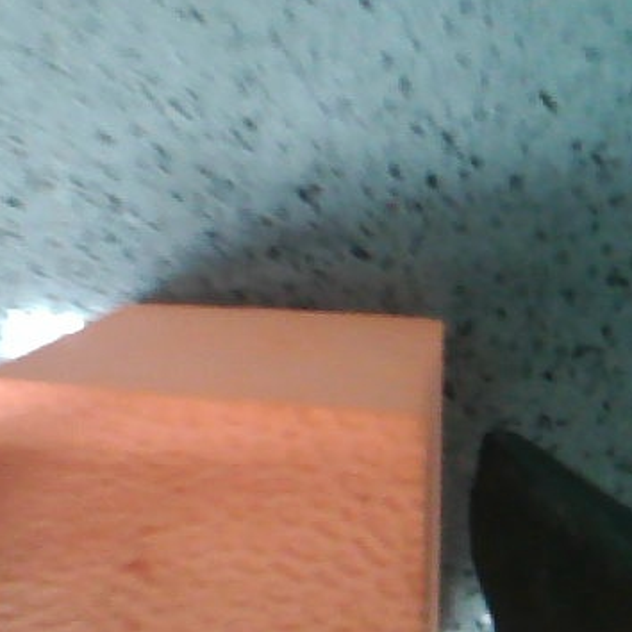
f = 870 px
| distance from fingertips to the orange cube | 1.9 cm |
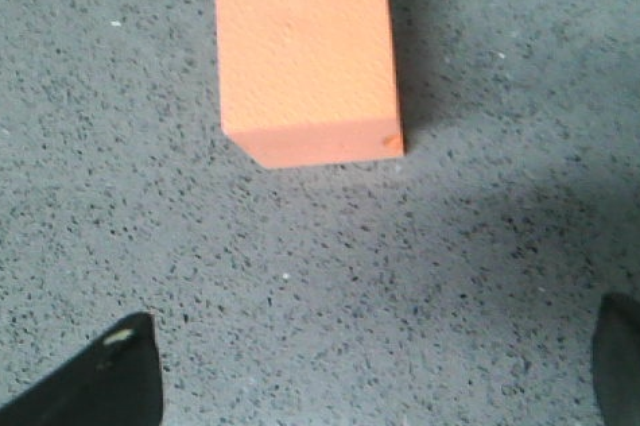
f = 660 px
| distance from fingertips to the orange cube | 13.1 cm |
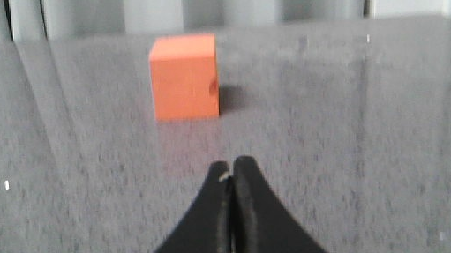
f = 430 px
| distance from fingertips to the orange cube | 28.3 cm |
